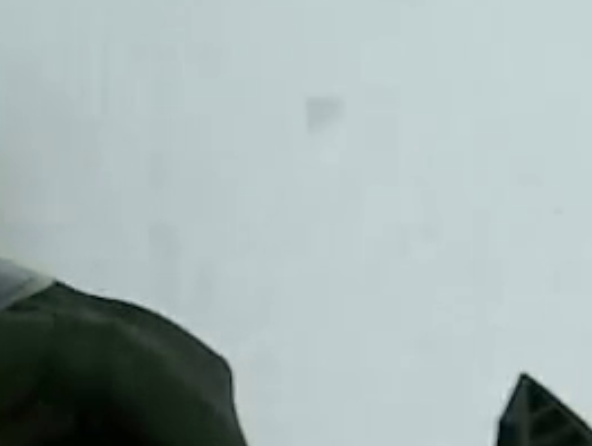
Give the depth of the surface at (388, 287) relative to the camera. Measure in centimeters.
24.2cm
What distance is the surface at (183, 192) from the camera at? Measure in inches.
9.3in
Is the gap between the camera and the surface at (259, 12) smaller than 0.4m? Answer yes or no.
Yes
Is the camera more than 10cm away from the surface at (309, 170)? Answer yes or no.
Yes
